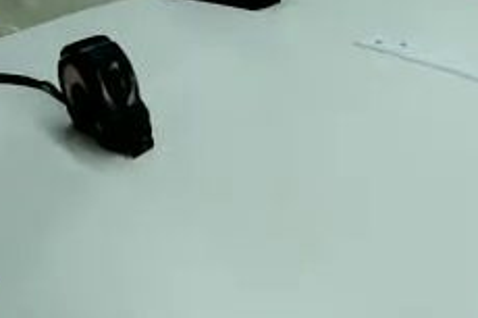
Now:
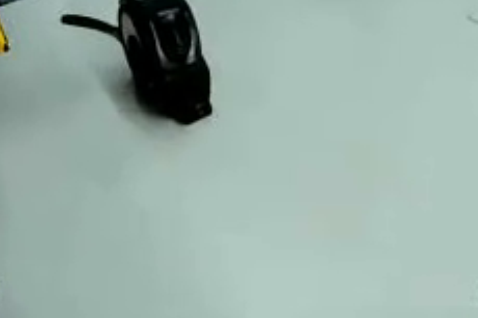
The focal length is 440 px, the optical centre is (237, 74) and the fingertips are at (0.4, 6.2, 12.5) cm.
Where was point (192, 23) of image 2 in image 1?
[130, 70]
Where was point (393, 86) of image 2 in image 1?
[306, 107]
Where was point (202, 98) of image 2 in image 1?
[146, 134]
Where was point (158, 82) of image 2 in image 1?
[106, 122]
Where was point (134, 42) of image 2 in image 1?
[79, 90]
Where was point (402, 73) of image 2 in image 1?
[310, 96]
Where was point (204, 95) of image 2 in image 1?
[146, 131]
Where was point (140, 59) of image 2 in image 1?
[86, 104]
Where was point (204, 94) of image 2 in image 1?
[147, 130]
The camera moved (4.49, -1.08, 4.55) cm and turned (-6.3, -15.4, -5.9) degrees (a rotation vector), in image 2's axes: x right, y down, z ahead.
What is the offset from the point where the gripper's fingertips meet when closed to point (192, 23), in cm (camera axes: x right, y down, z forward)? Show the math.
In image 1: (130, 70)
Lens distortion: small
Without the rotation = (130, 70) rotated by (6.3, 15.4, 5.9) degrees = (253, 17)
Shift in x = 253 - 192 = 61 px
Pixels from centre = 253 - 237 = 16 px
Depth = (focal length * move right - pixels from centre * move ahead) / shift = (440 * 4.49 - 16 * 4.55) / 61 = (1975.6 - 72.8) / 61 = 1902.8 / 61 = 31.2 cm
Right of the camera = (x - centre x) * depth / focal length = (192 - 237) * 31.2 / 440 = -3.2 cm
Down from the camera = (y - centre y) * depth / focal length = (23 - 74) * 31.2 / 440 = -3.6 cm
From the fingertips = (right, down, depth) - fingertips = (-3.2, -3.6, 31.2) - (0.4, 6.2, 12.5) = (-3.6, -9.8, 18.7) cm
Between the fingers? no
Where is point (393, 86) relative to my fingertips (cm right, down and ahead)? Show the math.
In image 1: (306, 107)
Lens distortion: too large to triangulate
Depth by eye: about 32.6 cm
Right of the camera: about 12.1 cm
Down from the camera: about 0.9 cm
From the fingertips = (right, down, depth) - fingertips = (12.1, 0.9, 32.6) - (0.4, 6.2, 12.5) = (11.7, -5.3, 20.1) cm
Between the fingers? no
